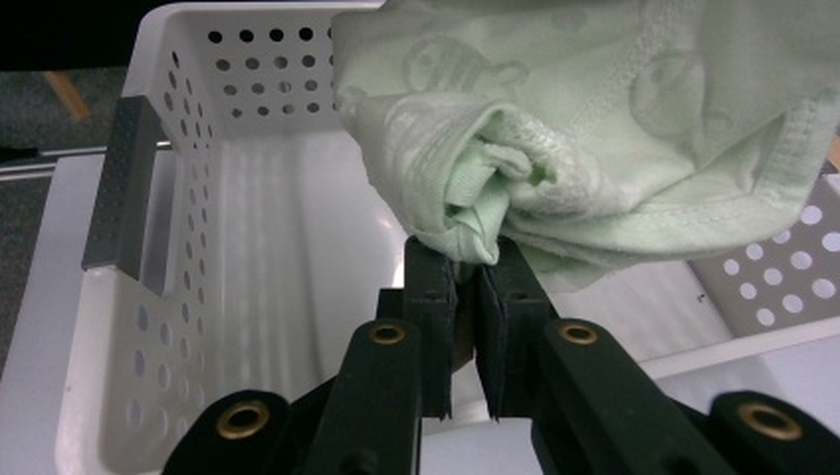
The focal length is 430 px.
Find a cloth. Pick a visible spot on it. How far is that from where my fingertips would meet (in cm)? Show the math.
Where the fingertips would meet: pixel (453, 262), depth ≈ 11.2 cm
Cloth: pixel (603, 129), depth ≈ 9.2 cm
Ahead = object depth − fingertip depth = 9.2 − 11.2 = -2.0 cm
Right of the fingertips ≈ 3.1 cm
Down from the fingertips ≈ -3.0 cm
Distance = √(ahead² + right² + down²) = √((-2.0)² + 3.1² + (-3.0)²) = 4.8 cm
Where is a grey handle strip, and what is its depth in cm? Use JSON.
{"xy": [117, 222], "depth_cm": 13.7}
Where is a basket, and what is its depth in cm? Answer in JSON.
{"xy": [242, 252], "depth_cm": 22.6}
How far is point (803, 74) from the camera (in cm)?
8.0
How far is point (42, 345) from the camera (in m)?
0.192
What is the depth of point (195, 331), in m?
0.176
